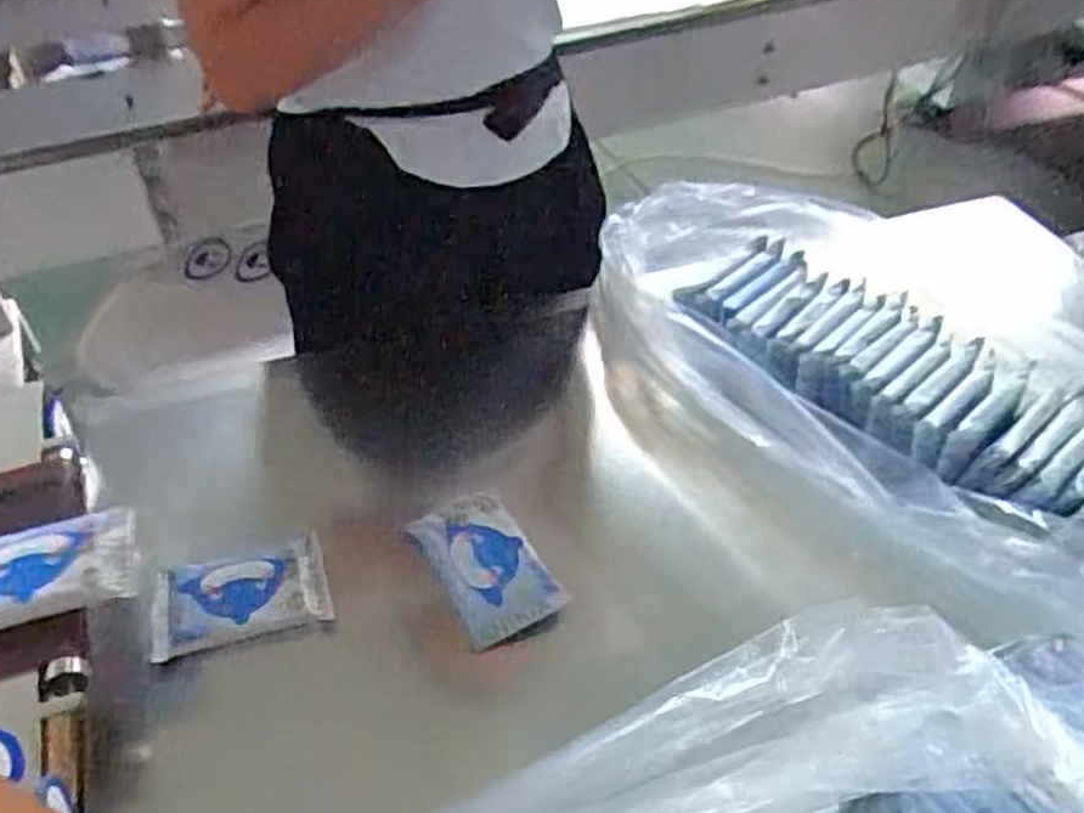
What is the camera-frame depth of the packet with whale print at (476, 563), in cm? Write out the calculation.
Edges: (452, 503), (527, 633)
Actual size parallel to the image plane ≈ 12.5 cm
Size in the image = √((527 - 452)² + (633 - 503)²) = 150 px
Focal length ≈ 910 px
Depth = focal length · actual size / size in the image = 910 · 12.5 / 150 = 75.8 cm
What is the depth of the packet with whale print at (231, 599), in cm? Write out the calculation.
Edges: (149, 621), (327, 575)
Actual size parallel to the image plane ≈ 14.7 cm
Size in the image = √((327 - 149)² + (621 - 575)²) = 184 px
Depth = focal length · actual size / size in the image = 910 · 14.7 / 184 = 72.7 cm
